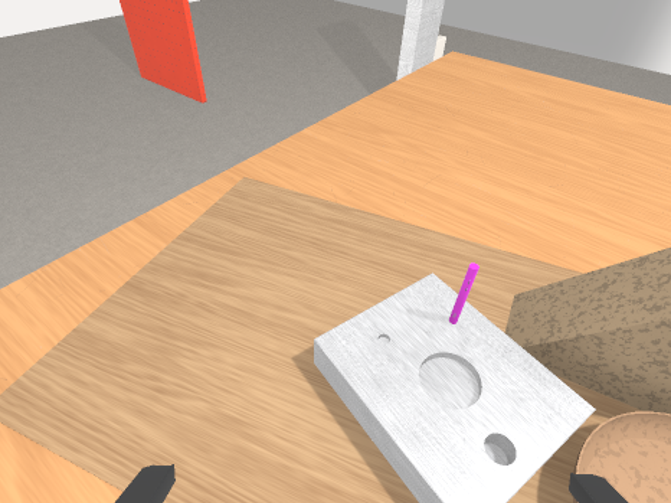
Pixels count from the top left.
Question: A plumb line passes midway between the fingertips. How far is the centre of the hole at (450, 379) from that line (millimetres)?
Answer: 100 mm

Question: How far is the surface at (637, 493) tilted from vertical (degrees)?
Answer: 90 deg

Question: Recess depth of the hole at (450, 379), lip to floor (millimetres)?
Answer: 6 mm

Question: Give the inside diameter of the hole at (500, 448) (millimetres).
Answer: 16 mm

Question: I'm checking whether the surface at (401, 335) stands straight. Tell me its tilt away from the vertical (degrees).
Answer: 90 deg

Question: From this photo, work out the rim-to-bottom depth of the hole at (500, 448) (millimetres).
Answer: 13 mm

